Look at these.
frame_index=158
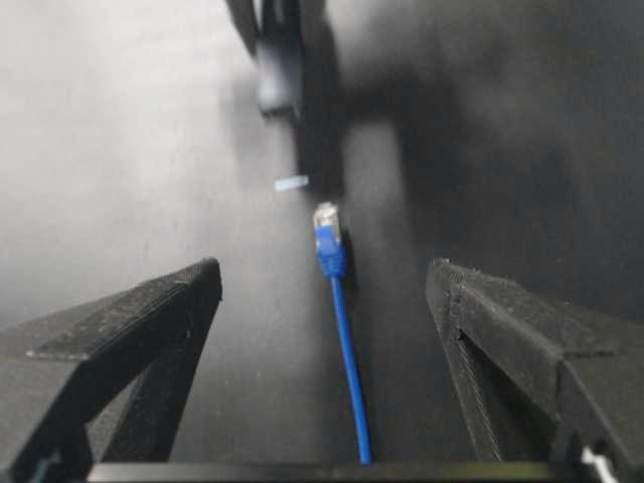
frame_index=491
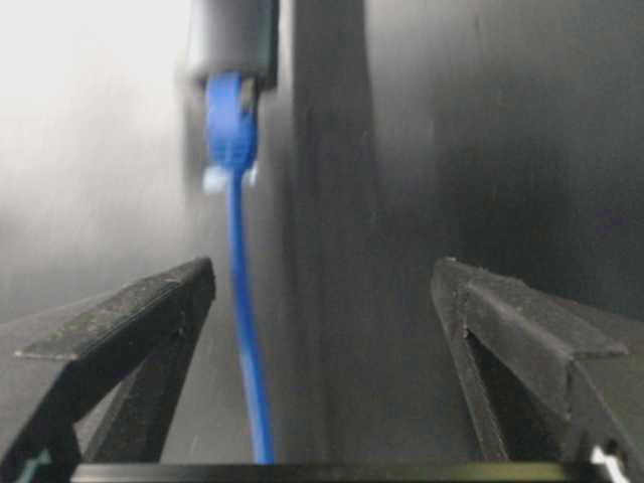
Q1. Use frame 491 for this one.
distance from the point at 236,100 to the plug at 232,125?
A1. Roughly 0.3 inches.

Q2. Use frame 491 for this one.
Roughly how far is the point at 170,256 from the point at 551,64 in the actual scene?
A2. My estimate is 6.1 inches.

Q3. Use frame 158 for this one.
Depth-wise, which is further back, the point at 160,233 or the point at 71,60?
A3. The point at 71,60 is the farther one.

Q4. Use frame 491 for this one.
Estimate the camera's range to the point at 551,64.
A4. That's 9.3 inches.

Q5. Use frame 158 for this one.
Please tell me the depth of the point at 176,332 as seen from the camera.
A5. 5.1 inches or so.

